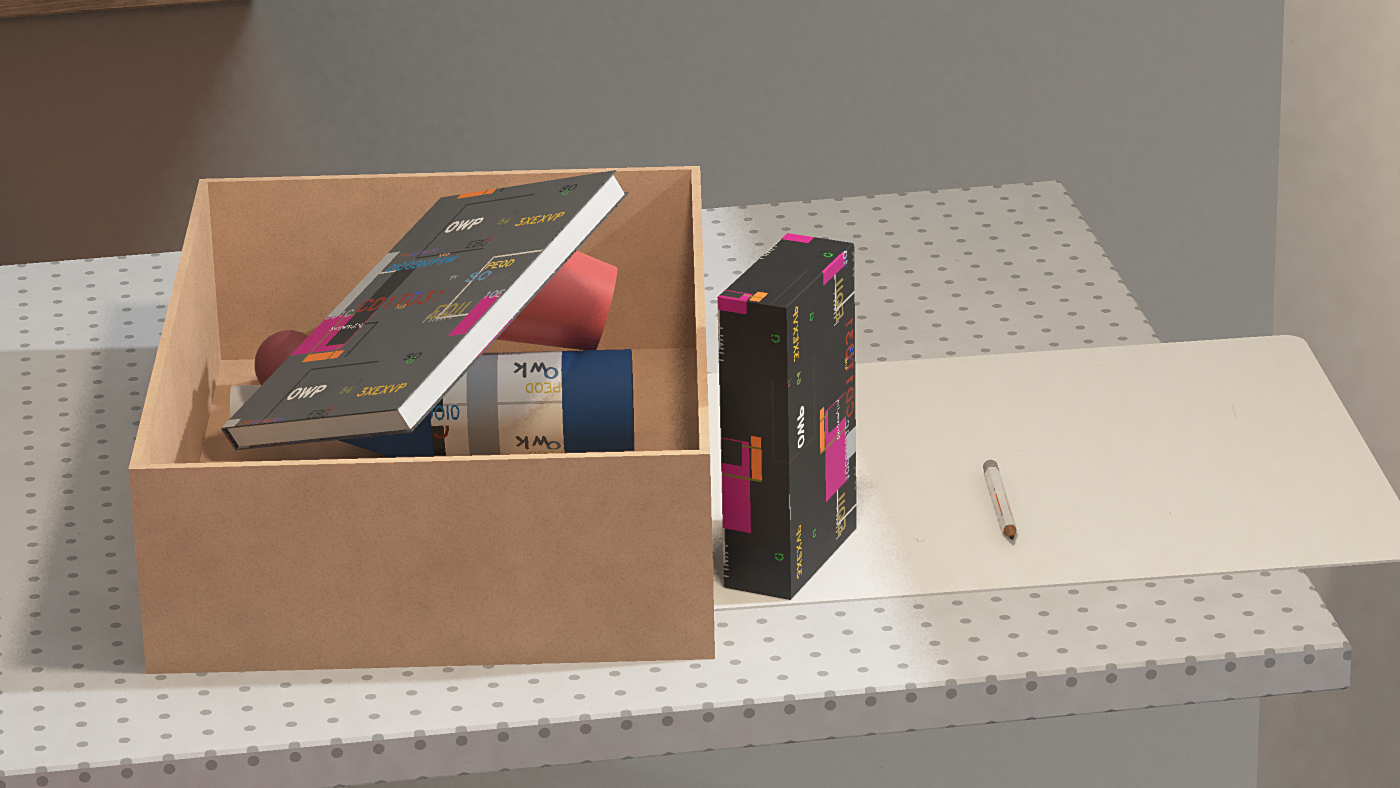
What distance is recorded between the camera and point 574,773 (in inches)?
133.38

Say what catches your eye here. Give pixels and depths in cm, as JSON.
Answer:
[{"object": "box", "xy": [787, 414], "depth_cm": 230.0}]

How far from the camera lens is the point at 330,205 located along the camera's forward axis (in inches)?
102.63

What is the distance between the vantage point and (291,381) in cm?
239.3

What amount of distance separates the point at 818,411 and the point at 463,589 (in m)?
0.220

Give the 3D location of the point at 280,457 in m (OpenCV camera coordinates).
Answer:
(-0.243, 0.037, 2.522)

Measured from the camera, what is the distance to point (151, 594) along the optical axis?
2272mm

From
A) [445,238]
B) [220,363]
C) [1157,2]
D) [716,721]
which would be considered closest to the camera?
[716,721]

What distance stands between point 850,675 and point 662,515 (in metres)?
0.130

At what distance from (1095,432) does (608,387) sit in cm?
28.8

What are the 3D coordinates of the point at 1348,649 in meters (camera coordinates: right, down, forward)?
(0.342, 0.135, 2.293)

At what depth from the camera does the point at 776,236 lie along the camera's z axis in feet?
9.230

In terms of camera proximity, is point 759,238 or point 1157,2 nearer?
point 759,238

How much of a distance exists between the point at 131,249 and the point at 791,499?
2146 mm

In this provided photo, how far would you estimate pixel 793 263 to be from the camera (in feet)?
7.632

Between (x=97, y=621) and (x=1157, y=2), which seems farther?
(x=1157, y=2)

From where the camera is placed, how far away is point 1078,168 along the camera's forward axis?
4.508 meters

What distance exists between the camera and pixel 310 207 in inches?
102.65
